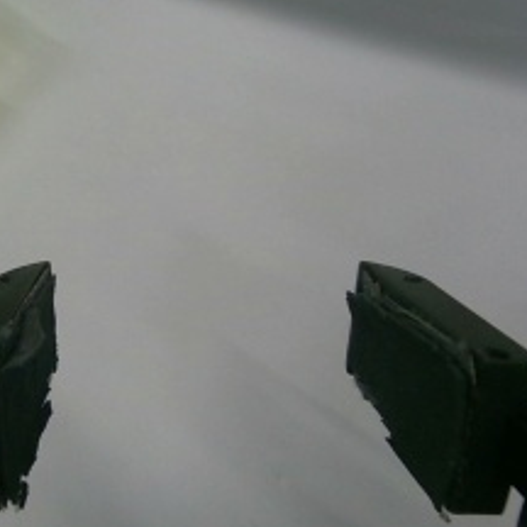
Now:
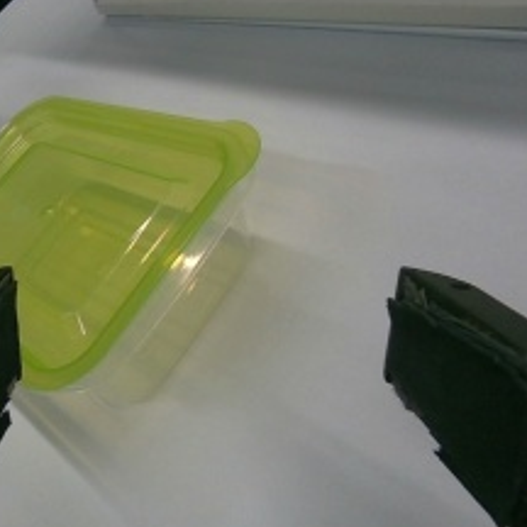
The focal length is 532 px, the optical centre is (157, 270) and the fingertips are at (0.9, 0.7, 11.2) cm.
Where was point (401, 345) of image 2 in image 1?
[367, 281]
